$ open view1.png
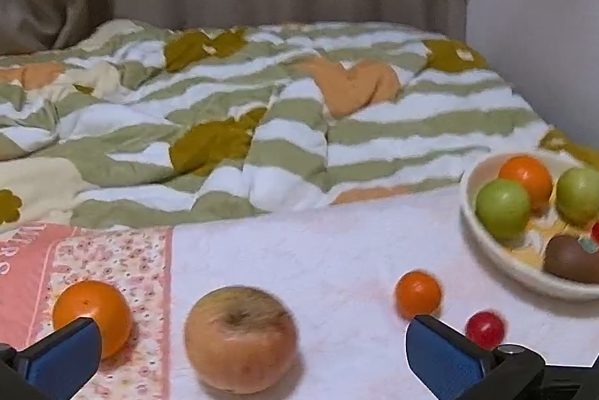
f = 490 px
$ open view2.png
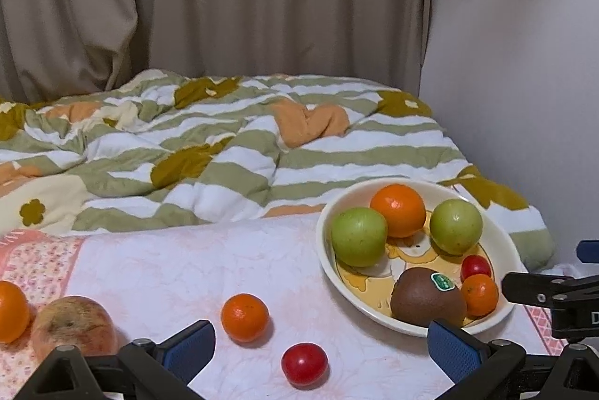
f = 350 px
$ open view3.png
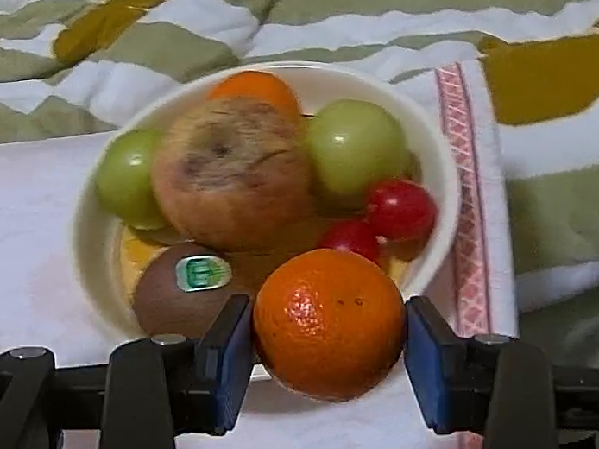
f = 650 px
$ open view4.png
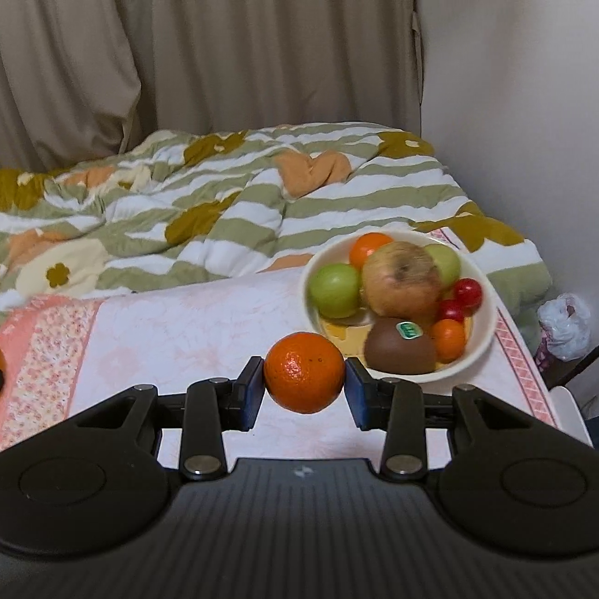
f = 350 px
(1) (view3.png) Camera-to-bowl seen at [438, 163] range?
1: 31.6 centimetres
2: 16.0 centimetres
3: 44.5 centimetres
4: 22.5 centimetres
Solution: 1
